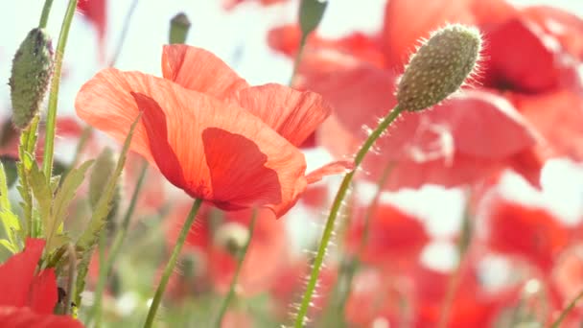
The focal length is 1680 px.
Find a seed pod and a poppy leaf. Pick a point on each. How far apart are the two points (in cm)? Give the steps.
Seed pod: pixel (31, 76), depth ≈ 35.0 cm
Poppy leaf: pixel (100, 216), depth ≈ 34.2 cm
Difference across the image ≈ 3.3 cm
Depth difference = 35.0 - 34.2 = 0.8 cm
Distance = √(difference across the image² + depth difference²) = √(3.3² + 0.8²) = 3.4 cm
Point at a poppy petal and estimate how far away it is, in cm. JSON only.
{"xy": [220, 150], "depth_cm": 37.0}
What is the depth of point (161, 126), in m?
0.369
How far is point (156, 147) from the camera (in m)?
0.375
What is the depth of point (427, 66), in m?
0.384
